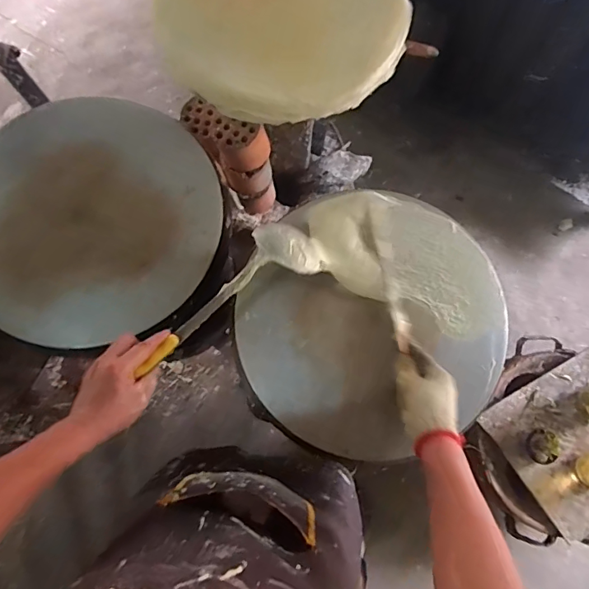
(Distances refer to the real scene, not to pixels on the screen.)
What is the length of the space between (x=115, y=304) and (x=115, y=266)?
0.056 meters

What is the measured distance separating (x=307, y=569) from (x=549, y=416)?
28.21 inches

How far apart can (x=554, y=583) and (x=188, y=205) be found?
4.896ft

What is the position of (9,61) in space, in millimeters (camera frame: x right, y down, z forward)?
(-668, -549, 1092)

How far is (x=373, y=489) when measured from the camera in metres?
1.361

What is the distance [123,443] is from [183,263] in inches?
39.65

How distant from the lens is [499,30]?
114.0 centimetres

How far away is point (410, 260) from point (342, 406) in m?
0.235

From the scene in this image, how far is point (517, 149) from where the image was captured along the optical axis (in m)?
1.427

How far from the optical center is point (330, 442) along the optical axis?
622mm

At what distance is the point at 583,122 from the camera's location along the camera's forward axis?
1.314m

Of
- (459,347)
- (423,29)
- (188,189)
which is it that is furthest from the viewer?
(423,29)

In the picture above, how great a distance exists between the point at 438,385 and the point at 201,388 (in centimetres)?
101.6

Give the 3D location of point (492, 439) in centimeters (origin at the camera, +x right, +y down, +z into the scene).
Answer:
(41.8, 30.5, 91.5)

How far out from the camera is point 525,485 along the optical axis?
35.58 inches

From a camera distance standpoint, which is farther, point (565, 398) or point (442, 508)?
point (565, 398)

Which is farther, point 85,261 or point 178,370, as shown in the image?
point 178,370

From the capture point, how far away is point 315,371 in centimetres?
63.8

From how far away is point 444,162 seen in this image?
1504 mm

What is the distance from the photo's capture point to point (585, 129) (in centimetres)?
132.9

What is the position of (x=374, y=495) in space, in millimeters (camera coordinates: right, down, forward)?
(252, 619, 1356)

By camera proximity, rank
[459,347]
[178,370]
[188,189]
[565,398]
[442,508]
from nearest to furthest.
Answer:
1. [442,508]
2. [459,347]
3. [188,189]
4. [565,398]
5. [178,370]

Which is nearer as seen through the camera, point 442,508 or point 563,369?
point 442,508
